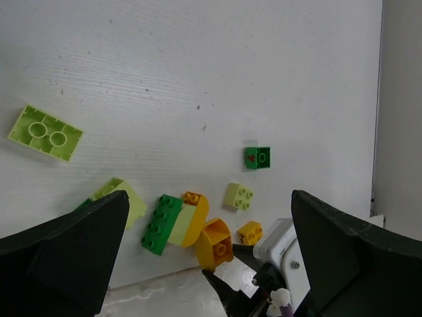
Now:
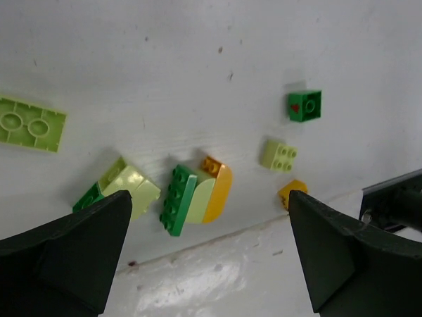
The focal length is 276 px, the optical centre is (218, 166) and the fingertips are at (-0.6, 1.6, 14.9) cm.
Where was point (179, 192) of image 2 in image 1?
[165, 214]
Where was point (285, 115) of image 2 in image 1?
[243, 164]
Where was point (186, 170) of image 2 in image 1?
[172, 197]
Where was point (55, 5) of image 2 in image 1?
[87, 56]
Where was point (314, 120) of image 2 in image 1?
[265, 169]
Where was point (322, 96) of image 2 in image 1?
[270, 152]
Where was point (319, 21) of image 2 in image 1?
[266, 99]
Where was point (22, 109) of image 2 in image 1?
[49, 122]
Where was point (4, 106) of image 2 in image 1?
[36, 117]
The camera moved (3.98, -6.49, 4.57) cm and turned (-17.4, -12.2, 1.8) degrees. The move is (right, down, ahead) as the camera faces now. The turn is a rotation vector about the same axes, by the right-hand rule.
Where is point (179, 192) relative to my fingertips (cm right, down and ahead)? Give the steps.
Same point in image 1: (165, 214)
Lens distortion: small
With the camera's turn undone = (165, 214) rotated by (17.4, 12.2, -1.8) degrees = (225, 130)
Disparity in y = 130 - 192 = -62 px
Pixels from centre = 130 - 166 = -36 px
Depth = (focal length * move down - pixels from centre * move ahead) / disparity = (276 * (-6.49) - (-36) * 4.57) / (-62) = (-1791.24 - (-164.52)) / (-62) = -1626.72 / (-62) = 26.2 cm
Right of the camera = (x - centre x) * depth / focal length = (179 - 218) * 26.2 / 276 = -3.7 cm
Down from the camera = (y - centre y) * depth / focal length = (192 - 166) * 26.2 / 276 = 2.5 cm
From the fingertips = (right, down, depth) - fingertips = (-3.7, 2.5, 26.2) - (-0.6, 1.6, 14.9) = (-3.1, 0.9, 11.3) cm
Between the fingers? no
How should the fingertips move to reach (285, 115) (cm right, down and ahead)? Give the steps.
Same point in image 1: (243, 164)
Lens distortion: small
With the camera's turn undone = (243, 164) rotated by (17.4, 12.2, -1.8) degrees = (306, 73)
Disparity in y = 73 - 115 = -42 px
Pixels from centre = 73 - 166 = -93 px
Depth = (focal length * move down - pixels from centre * move ahead) / disparity = (276 * (-6.49) - (-93) * 4.57) / (-42) = (-1791.24 - (-425.01)) / (-42) = -1366.23 / (-42) = 32.5 cm
Right of the camera = (x - centre x) * depth / focal length = (285 - 218) * 32.5 / 276 = 7.9 cm
Down from the camera = (y - centre y) * depth / focal length = (115 - 166) * 32.5 / 276 = -6.0 cm
From the fingertips = (right, down, depth) - fingertips = (7.9, -6.0, 32.5) - (-0.6, 1.6, 14.9) = (8.5, -7.6, 17.6) cm
Between the fingers? no
